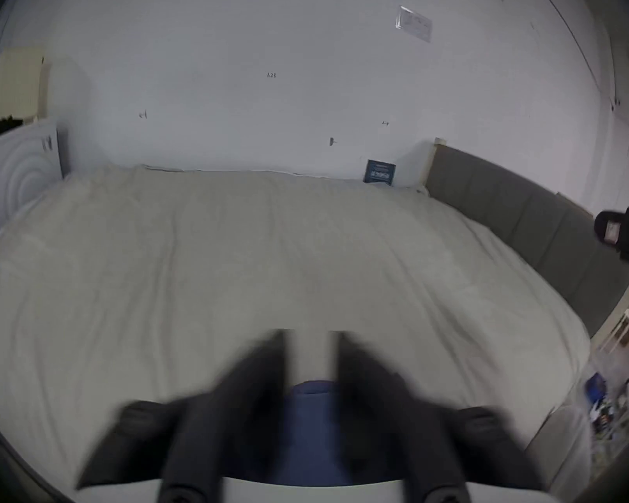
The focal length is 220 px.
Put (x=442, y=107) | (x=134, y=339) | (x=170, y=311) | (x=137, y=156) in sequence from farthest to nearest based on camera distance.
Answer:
(x=442, y=107)
(x=137, y=156)
(x=170, y=311)
(x=134, y=339)

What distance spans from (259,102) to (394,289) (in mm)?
968

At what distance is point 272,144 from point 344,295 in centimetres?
87.6

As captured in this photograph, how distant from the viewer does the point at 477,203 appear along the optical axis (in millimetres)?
772

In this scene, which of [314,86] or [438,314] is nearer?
[438,314]

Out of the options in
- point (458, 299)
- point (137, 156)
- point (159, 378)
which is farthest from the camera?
point (137, 156)

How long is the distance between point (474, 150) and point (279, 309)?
161.9 centimetres

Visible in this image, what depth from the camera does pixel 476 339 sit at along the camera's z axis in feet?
1.10

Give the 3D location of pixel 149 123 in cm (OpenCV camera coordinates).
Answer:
(-82.8, -61.8, 77.4)

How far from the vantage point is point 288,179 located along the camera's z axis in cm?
90.8

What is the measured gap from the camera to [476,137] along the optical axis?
1105 millimetres

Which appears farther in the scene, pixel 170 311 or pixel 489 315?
pixel 489 315

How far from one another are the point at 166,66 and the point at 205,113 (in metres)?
0.34

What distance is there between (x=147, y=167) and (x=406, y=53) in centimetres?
142.7

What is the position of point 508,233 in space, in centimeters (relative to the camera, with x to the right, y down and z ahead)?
(72.7, -5.1, 62.3)

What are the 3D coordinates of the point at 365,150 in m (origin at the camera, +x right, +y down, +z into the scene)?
(0.274, -0.536, 1.076)

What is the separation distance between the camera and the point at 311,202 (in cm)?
72.4

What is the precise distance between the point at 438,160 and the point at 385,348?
110.9 centimetres

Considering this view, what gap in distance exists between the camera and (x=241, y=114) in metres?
0.87

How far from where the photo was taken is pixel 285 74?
31.20 inches

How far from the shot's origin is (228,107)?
2.735ft

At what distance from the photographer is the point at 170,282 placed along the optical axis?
33.2cm

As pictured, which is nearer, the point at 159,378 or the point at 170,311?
the point at 159,378
